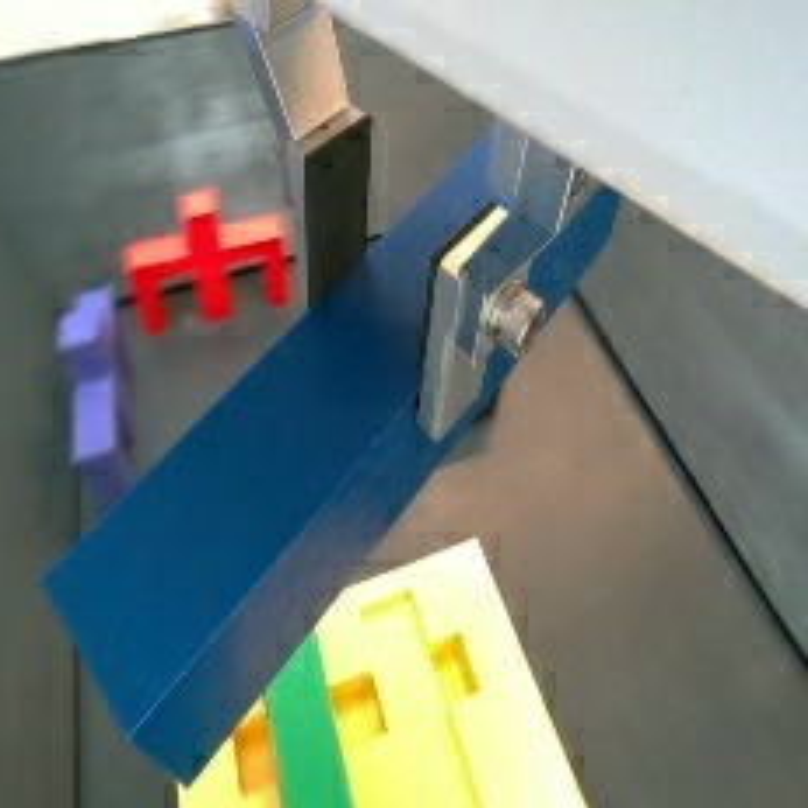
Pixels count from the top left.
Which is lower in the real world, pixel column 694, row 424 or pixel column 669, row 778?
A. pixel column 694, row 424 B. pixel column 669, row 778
B
